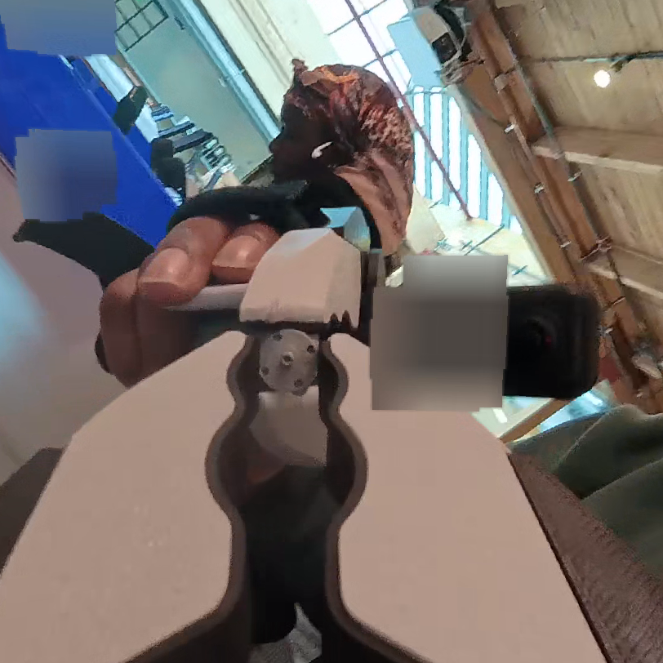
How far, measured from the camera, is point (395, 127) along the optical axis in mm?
280

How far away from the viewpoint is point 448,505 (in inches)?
3.34

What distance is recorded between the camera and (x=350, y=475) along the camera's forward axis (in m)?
0.10

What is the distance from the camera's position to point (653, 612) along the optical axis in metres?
0.07

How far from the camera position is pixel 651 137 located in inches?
186.69

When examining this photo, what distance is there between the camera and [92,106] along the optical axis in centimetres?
65.6

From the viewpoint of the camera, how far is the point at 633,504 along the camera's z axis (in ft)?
1.08

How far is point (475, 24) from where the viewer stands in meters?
5.30
